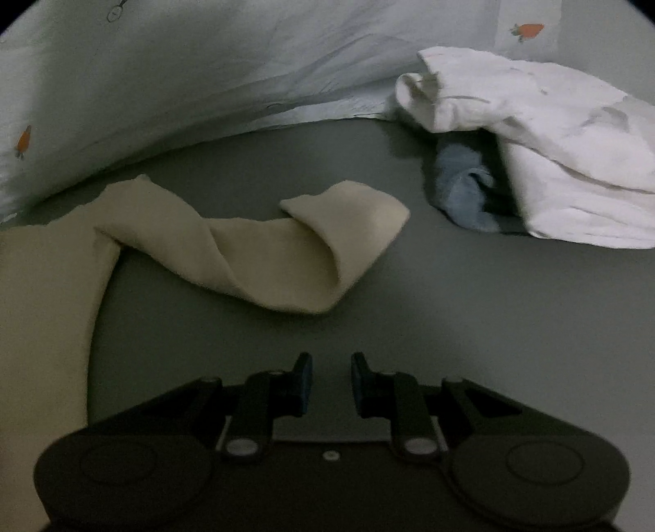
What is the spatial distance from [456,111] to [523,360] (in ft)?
0.599

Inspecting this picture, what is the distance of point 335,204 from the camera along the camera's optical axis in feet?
0.791

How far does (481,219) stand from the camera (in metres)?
0.240

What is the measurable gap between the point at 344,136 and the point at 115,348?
37.0 centimetres

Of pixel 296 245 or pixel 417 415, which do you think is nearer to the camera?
pixel 417 415

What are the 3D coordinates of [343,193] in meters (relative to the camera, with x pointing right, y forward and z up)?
(0.008, 0.253, 0.072)

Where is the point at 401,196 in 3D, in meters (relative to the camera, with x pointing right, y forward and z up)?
(0.065, 0.281, 0.079)

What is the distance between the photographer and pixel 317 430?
0.477 feet

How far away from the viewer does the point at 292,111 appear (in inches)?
15.96

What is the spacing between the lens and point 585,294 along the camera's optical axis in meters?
0.188

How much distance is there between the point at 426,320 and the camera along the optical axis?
0.614 feet

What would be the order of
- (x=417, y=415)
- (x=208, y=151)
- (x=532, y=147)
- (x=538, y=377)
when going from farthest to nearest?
(x=208, y=151), (x=532, y=147), (x=538, y=377), (x=417, y=415)

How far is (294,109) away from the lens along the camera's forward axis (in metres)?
0.403

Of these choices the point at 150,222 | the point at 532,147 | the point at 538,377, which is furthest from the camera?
the point at 150,222

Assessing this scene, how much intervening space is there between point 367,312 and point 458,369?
68mm

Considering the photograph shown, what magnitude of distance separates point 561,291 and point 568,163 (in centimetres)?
10.4

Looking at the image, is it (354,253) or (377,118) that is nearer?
(354,253)

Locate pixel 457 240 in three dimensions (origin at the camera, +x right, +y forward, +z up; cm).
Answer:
(10.3, 23.7, 3.1)

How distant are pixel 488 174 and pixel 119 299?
0.340m

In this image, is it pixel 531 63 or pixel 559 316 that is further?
pixel 531 63

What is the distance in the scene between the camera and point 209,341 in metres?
0.184

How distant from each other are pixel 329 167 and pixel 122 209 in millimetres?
229

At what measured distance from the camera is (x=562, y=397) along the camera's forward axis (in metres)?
0.139
